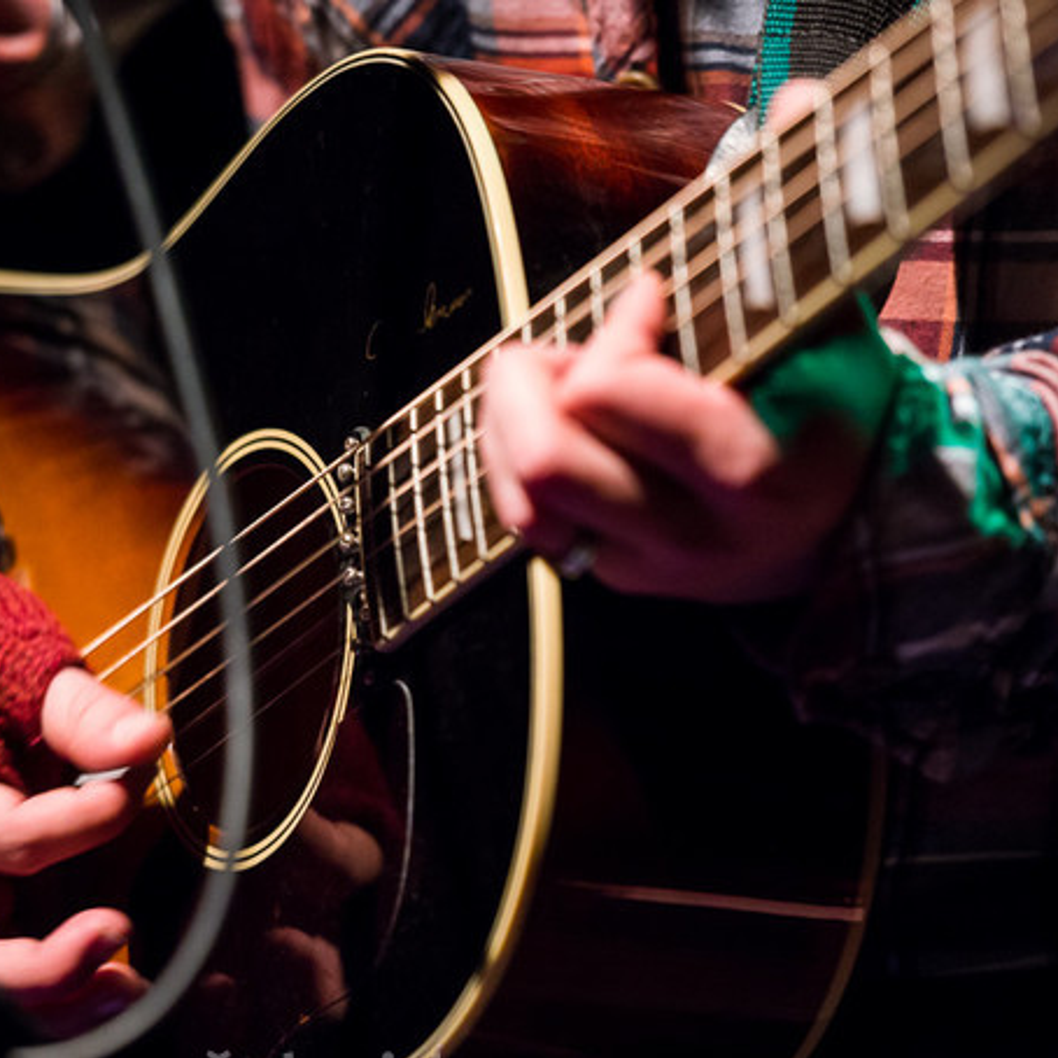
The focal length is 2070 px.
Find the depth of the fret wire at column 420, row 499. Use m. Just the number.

0.508

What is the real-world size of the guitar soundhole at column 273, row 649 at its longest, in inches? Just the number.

4.6

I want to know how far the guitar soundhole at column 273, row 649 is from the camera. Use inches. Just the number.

22.2

